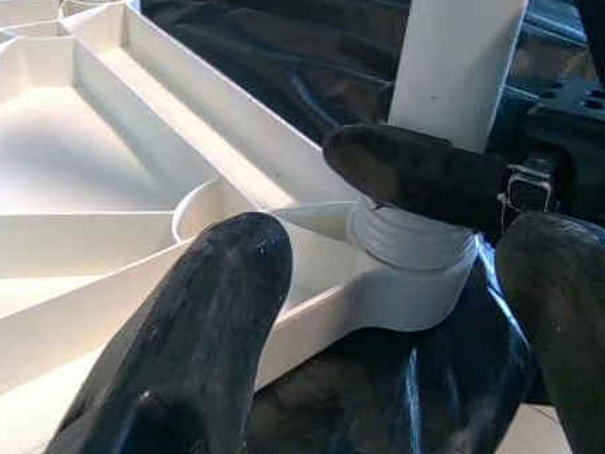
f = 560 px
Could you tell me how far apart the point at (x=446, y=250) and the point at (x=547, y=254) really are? ~12 cm.
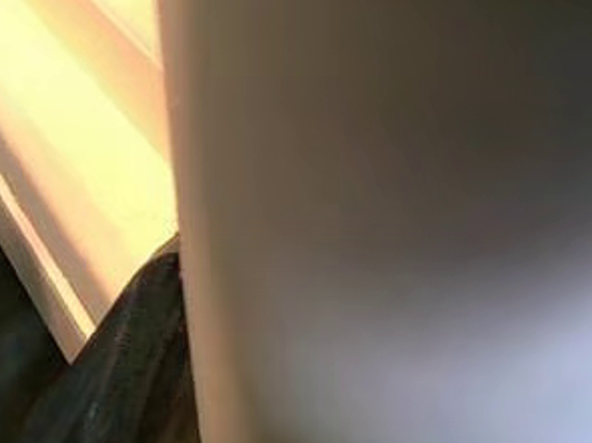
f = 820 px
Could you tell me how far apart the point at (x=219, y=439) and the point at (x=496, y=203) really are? ~3 cm.
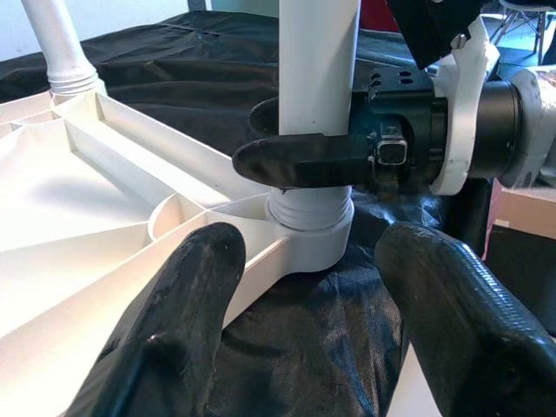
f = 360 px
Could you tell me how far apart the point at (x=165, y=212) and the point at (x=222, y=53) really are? ~36 cm.
